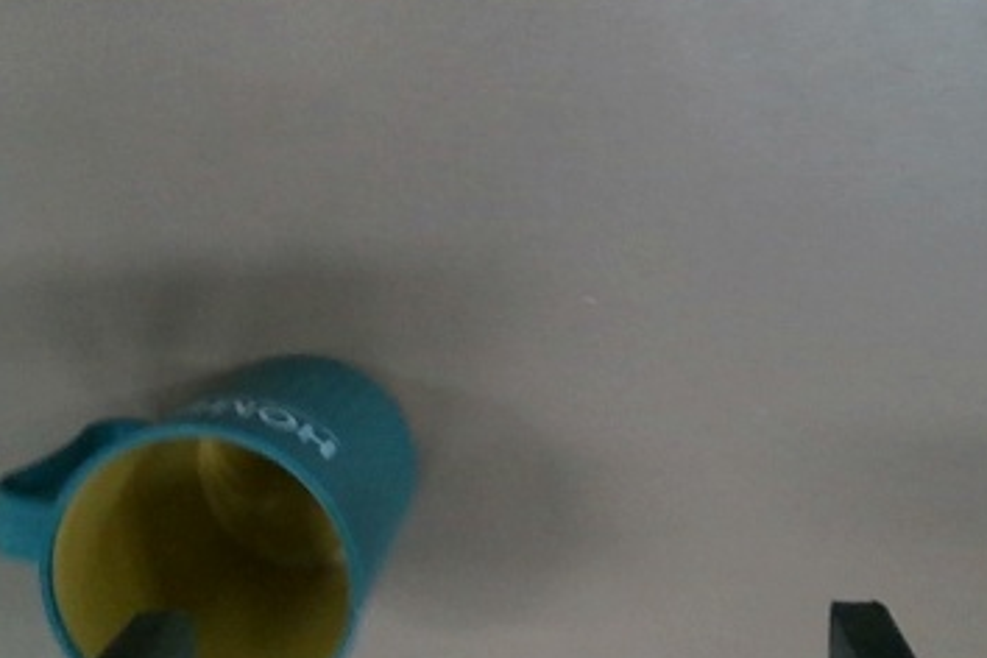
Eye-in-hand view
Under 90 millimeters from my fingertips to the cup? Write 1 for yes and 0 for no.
0
